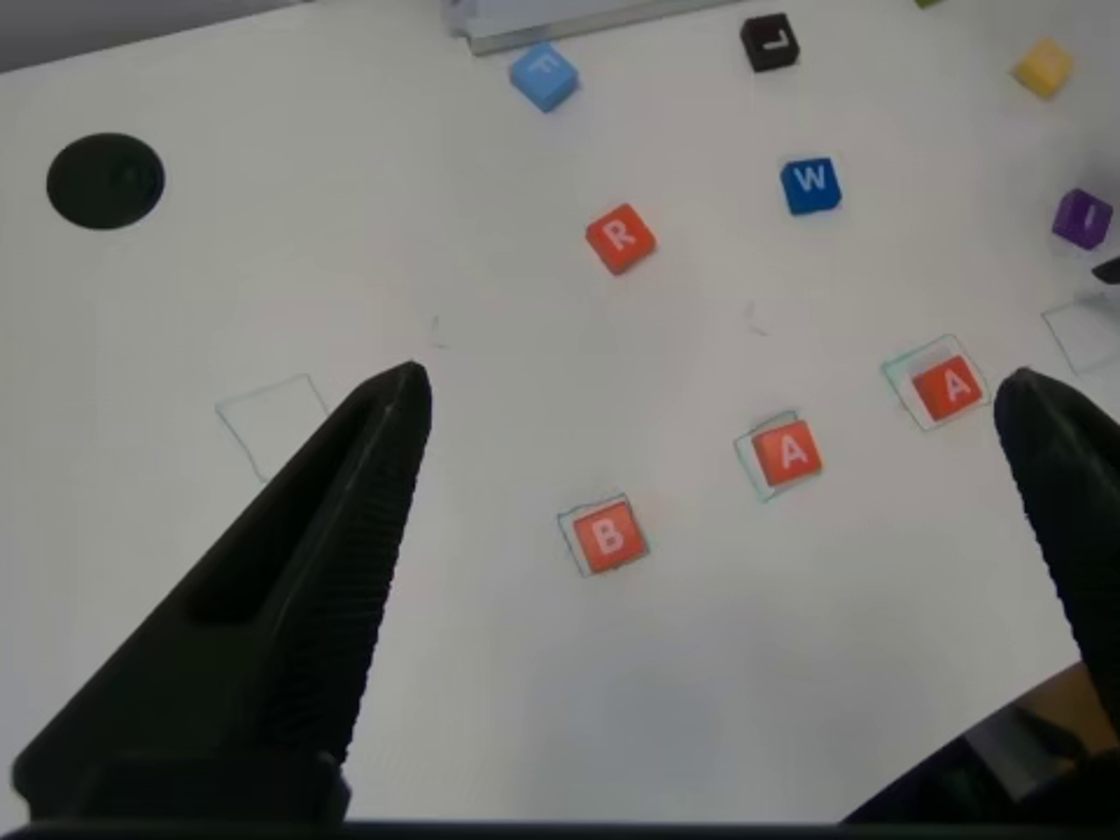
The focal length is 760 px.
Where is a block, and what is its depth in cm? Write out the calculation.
Pixel: (547, 78)
Endpoints: (524, 57), (566, 98)
Size in pixels = sqrt((566 - 524)**2 + (98 - 57)**2) = 59 px
Actual size ~ 3.4 cm
Distance = focal length * actual size / size in pixels = 760 * 3.4 / 59 = 43.8 cm
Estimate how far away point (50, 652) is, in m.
0.362
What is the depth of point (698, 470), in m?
0.432
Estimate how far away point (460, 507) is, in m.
0.407
